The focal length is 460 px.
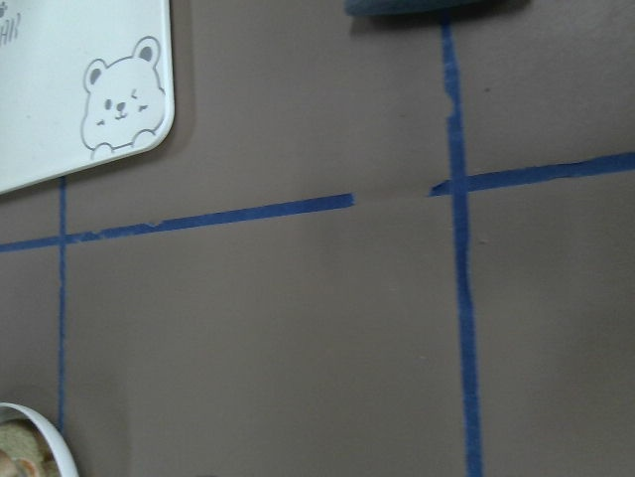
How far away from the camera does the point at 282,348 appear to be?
34.8 cm

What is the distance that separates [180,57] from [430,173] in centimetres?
25.6

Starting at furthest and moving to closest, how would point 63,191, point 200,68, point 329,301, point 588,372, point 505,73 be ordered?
point 63,191, point 200,68, point 329,301, point 505,73, point 588,372

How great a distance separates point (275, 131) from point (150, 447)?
0.293m

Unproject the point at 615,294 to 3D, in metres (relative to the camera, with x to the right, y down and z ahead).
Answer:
(0.165, 0.032, 0.254)

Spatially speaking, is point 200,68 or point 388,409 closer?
point 388,409

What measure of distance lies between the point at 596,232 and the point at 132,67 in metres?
0.411

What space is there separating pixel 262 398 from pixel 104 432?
18.5cm

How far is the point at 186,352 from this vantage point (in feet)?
1.280

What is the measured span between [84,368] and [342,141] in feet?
1.099

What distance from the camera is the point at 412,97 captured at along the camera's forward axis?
0.313 m

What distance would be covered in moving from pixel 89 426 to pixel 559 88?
0.482m

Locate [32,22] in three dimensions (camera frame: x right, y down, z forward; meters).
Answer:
(-0.326, -0.244, 0.519)

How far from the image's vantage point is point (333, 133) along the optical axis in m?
0.338

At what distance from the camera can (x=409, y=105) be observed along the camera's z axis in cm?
31.4

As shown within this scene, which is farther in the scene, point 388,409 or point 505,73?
point 388,409

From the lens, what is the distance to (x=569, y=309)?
26.4cm

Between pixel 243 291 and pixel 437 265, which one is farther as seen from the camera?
pixel 243 291

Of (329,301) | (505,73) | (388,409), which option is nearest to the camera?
(505,73)

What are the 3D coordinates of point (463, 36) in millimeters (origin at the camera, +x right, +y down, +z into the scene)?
(95, -131, 300)

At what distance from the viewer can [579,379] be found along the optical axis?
0.259m

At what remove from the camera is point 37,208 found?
49.6 centimetres

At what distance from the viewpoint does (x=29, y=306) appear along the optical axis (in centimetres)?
49.3
